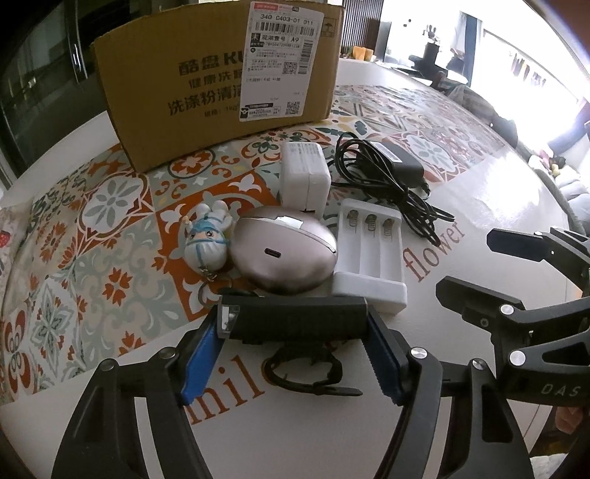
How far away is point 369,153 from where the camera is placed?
17.2 cm

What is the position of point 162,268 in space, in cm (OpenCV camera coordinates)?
(-8.9, 1.2, 13.7)

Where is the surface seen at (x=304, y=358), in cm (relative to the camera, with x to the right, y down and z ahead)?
(0.6, 5.9, 11.4)

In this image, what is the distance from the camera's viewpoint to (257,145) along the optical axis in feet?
0.695

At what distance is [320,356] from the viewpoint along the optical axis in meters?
0.111

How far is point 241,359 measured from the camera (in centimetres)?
11.1

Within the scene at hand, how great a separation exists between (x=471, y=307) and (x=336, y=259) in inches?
3.13

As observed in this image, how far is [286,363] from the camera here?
0.368 ft

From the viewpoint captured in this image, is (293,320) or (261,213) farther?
(261,213)

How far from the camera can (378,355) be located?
8.3 cm

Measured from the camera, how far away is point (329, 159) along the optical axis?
8.11 inches

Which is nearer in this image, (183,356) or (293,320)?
(183,356)

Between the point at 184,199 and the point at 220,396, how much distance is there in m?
0.149

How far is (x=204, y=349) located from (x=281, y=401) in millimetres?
53

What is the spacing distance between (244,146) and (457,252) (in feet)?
0.744

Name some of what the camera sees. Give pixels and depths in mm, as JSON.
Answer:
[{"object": "white battery charger", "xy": [369, 258], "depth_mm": 141}, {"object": "black bike light", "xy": [295, 319], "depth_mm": 98}, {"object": "gold oval case", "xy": [284, 254], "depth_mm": 115}, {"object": "white plug adapter", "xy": [304, 177], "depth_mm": 126}, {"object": "open cardboard box", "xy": [221, 85], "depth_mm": 154}, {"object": "small doll keychain", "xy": [207, 240], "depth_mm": 119}]

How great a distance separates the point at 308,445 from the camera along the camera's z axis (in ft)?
0.286
